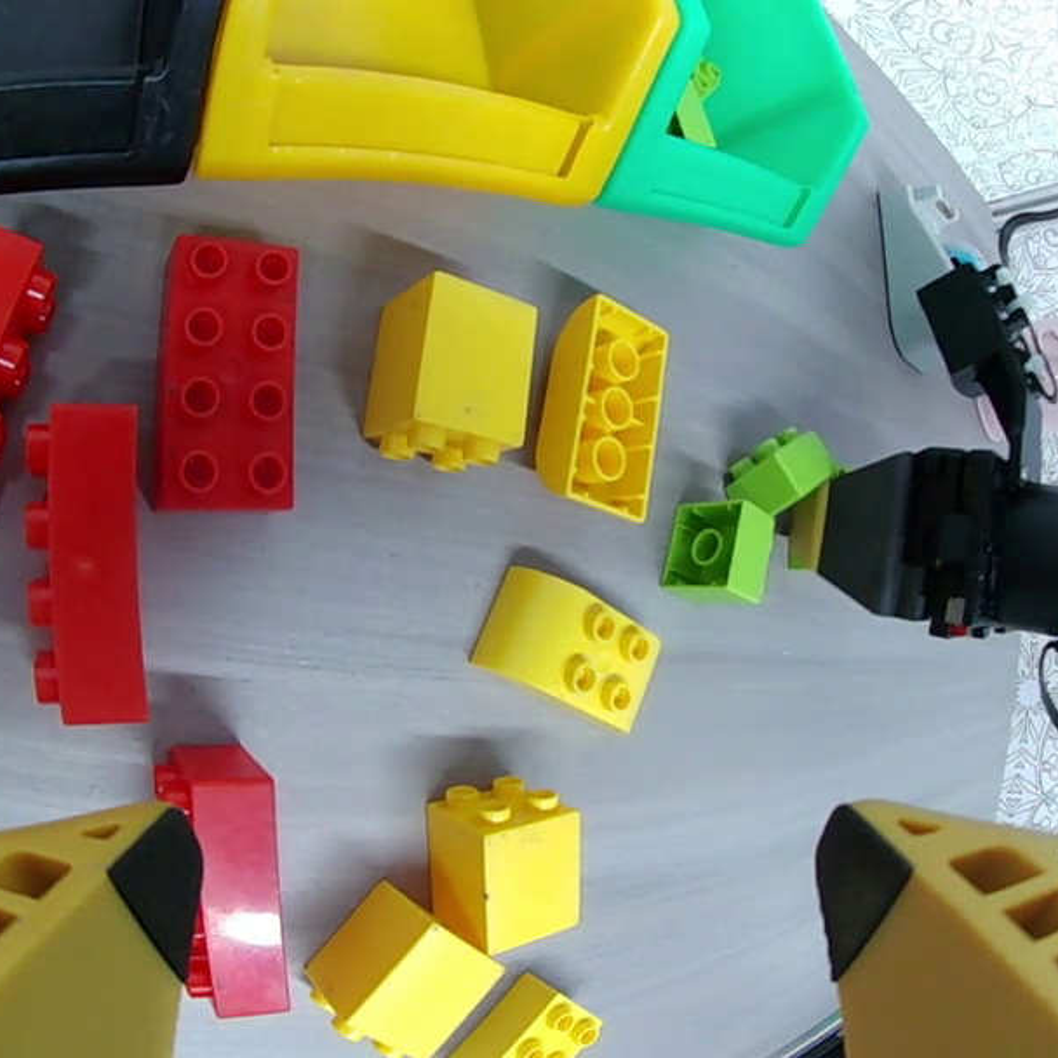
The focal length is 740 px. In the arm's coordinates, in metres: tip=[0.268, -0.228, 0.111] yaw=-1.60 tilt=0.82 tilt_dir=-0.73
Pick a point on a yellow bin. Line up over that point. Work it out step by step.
Yellow bin: at (474, 68)
Spot straight below the gripper: (260, 739)
Error right in the picture: about 0.053 m
Error up in the picture: about 0.215 m
Picture right, in the arm's axes = (cos(yaw), sin(yaw)) = (cos(-1.60), sin(-1.60)) = (-0.029, -1.000)
Picture up, in the arm's axes = (-sin(yaw), cos(yaw)) = (1.000, -0.029)
Move = error right * picture right + error up * picture up = 0.053 * (-0.029, -1.000) + 0.215 * (1.000, -0.029) = (0.213, -0.059) m
New position = tip + move = (0.268, -0.228) + (0.213, -0.059) = (0.481, -0.287) m
Length of the move = sqrt(0.213^2 + (-0.059)^2) = 0.221 m
Already lined up (within 0.02 m)? 0.221 >= 0.02, so no
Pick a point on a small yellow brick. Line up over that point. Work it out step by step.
Small yellow brick: at (397, 982)
Spot straight below the gripper: (260, 739)
Error right in the picture: about 0.021 m
Error up in the picture: about -0.062 m
Picture right, in the arm's axes = (cos(yaw), sin(yaw)) = (cos(-1.60), sin(-1.60)) = (-0.029, -1.000)
Picture up, in the arm's axes = (-sin(yaw), cos(yaw)) = (1.000, -0.029)
Move = error right * picture right + error up * picture up = 0.021 * (-0.029, -1.000) + (-0.062) * (1.000, -0.029) = (-0.063, -0.019) m
New position = tip + move = (0.268, -0.228) + (-0.063, -0.019) = (0.205, -0.247) m
Length of the move = sqrt((-0.063)^2 + (-0.019)^2) = 0.066 m
Already lined up (within 0.02 m)? 0.066 >= 0.02, so no
